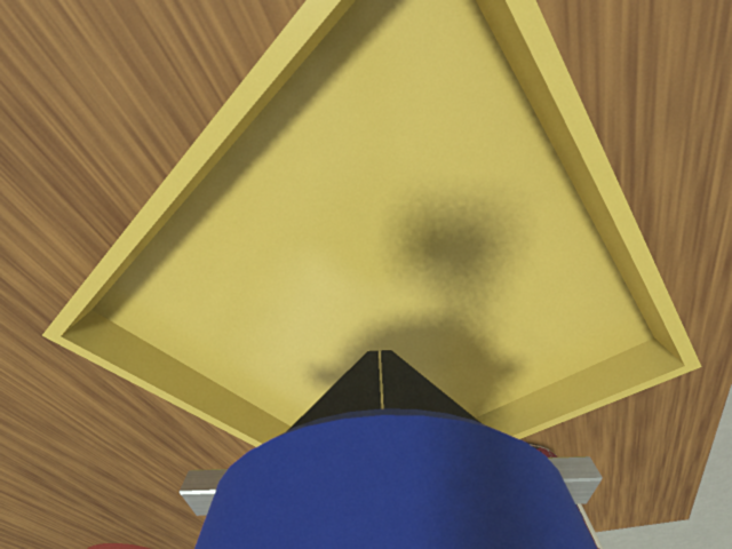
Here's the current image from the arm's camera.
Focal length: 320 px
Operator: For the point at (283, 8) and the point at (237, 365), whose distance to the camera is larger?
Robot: the point at (237, 365)
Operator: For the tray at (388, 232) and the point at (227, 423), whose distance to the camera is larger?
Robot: the point at (227, 423)
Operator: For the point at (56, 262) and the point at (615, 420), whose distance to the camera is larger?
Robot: the point at (615, 420)
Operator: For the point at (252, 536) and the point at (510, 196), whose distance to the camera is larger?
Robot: the point at (510, 196)
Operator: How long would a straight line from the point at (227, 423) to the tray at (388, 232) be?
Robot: about 134 mm
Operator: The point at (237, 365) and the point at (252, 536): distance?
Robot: about 133 mm
